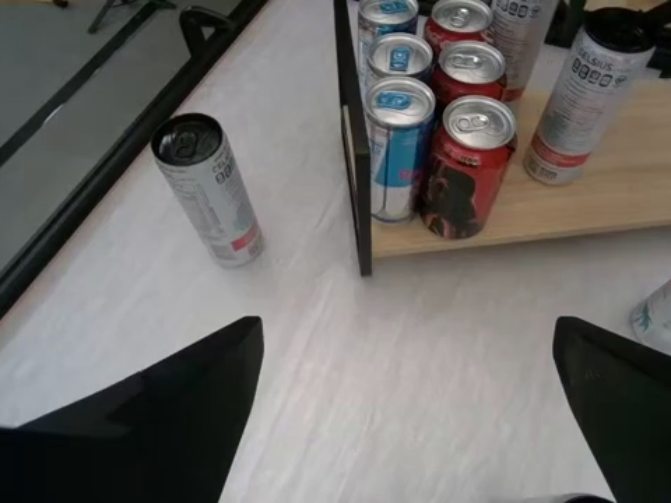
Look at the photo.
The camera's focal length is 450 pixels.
In the real world, how wide is the canned beverage @ (189,141)? I need it in inches. Roughly is fine. Don't use digits.
=> two inches
Compute the depth of the Coke can @ (469,71) in camera coordinates. I need it in inches. Roughly is fine. Don't use digits.
=> fourteen inches
